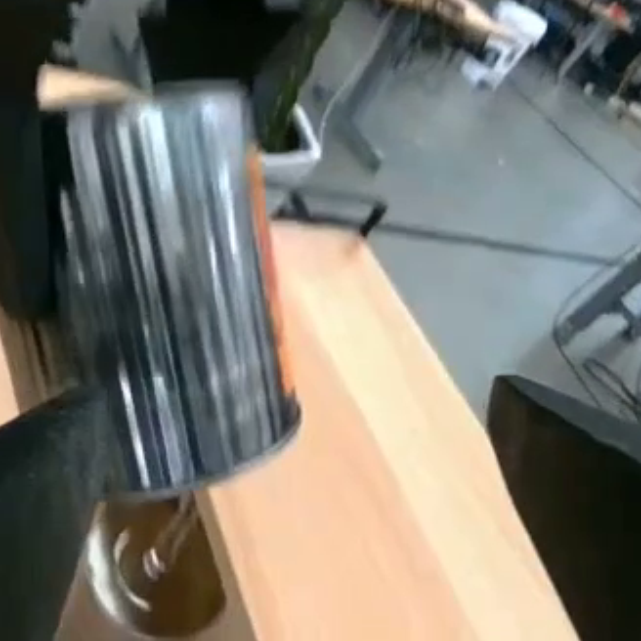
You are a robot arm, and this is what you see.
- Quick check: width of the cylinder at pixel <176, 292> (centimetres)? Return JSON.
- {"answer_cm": 4.9}
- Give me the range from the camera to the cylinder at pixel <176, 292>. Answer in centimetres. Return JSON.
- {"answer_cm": 14.0}
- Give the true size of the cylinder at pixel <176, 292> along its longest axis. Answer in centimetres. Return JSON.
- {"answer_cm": 8.8}
